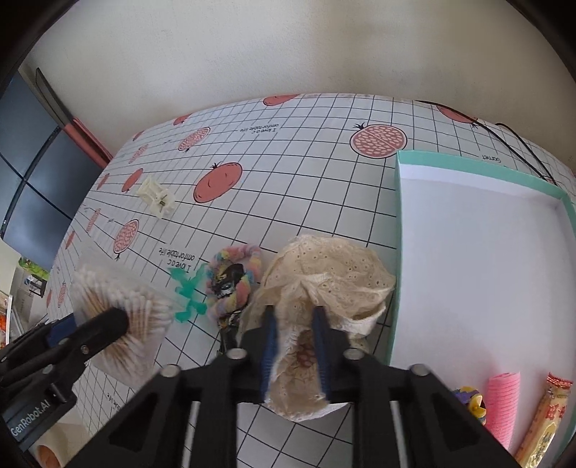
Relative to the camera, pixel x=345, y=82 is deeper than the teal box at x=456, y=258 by 6.4in.
